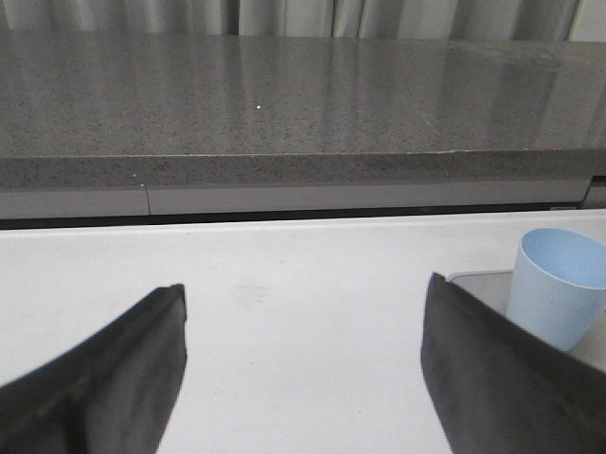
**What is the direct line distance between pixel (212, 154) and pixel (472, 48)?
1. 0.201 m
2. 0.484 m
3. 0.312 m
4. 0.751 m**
4

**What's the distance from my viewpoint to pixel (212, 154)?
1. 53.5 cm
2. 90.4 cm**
1

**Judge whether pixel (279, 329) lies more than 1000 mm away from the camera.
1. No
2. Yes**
1

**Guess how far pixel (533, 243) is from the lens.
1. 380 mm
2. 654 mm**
1

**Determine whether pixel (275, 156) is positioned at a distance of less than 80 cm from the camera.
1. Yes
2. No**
1

